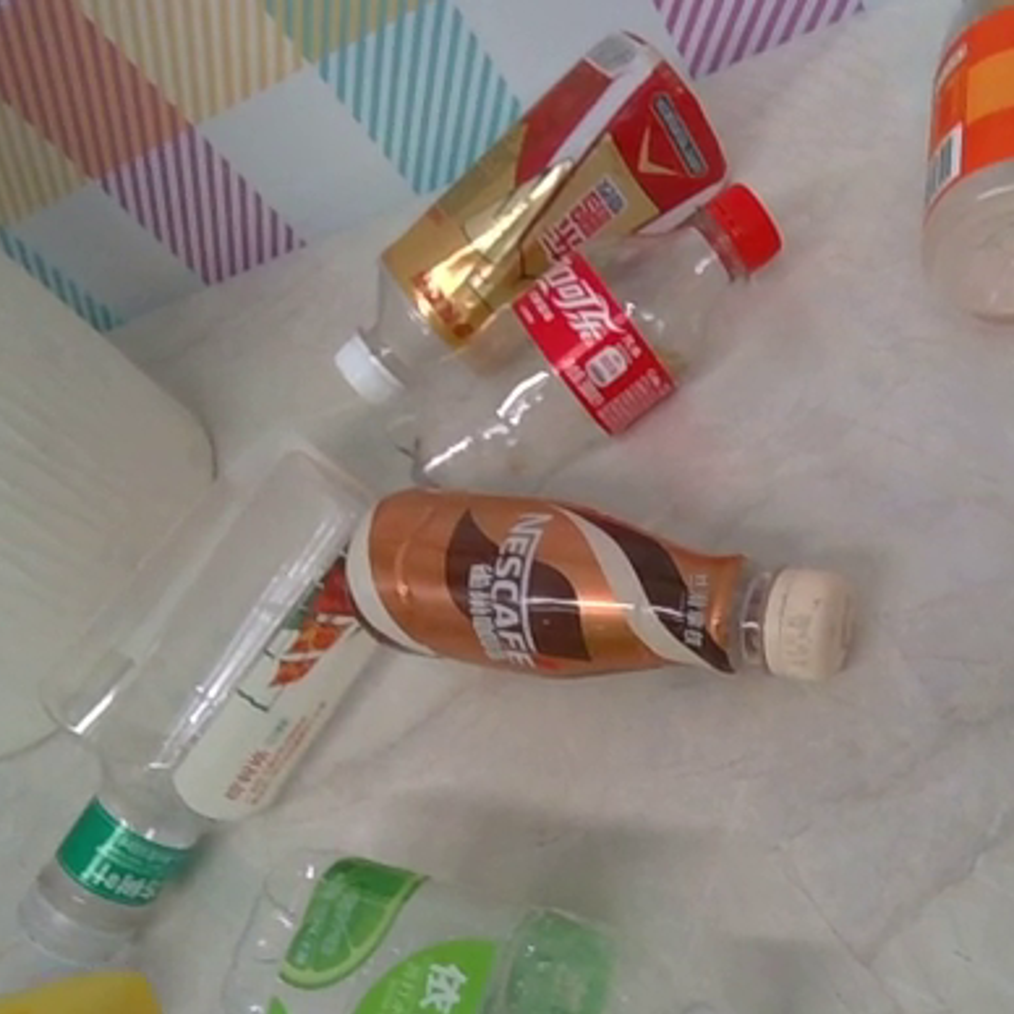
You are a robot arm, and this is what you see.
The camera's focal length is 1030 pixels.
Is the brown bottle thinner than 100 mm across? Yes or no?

yes

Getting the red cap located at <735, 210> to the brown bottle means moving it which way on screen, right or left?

left

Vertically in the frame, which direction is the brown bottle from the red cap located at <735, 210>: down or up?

down

